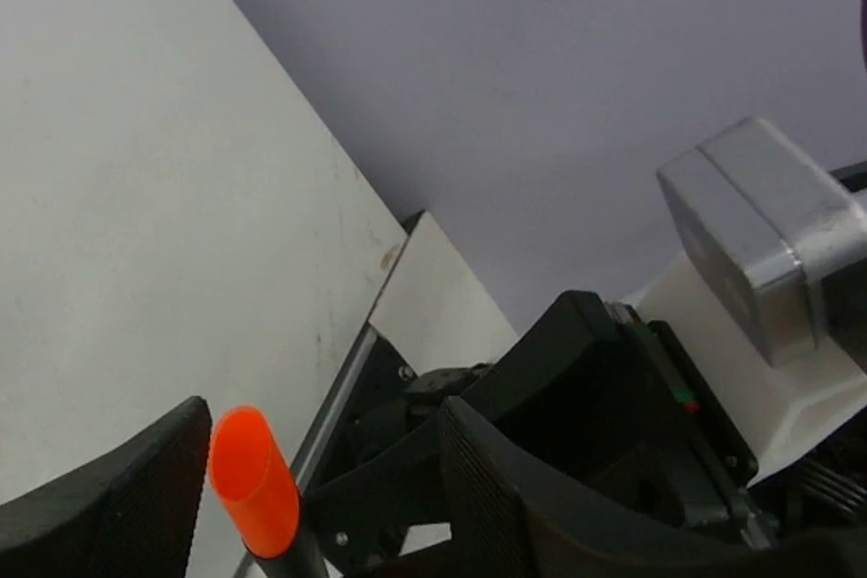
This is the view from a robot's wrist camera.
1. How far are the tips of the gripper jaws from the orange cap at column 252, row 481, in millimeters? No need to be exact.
21 mm
